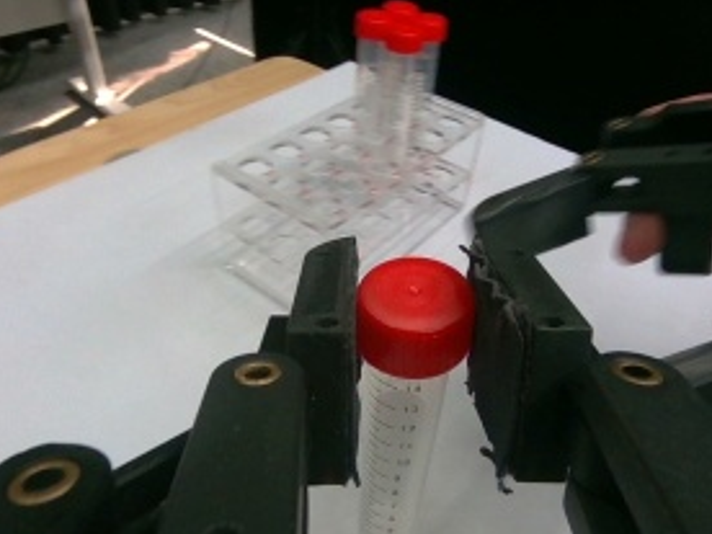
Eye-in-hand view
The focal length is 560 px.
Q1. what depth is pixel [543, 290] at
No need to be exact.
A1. Approx. 7 cm

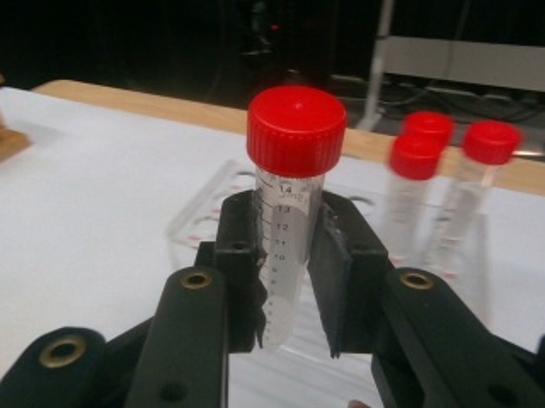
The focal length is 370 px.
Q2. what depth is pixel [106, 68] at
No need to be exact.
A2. Approx. 149 cm

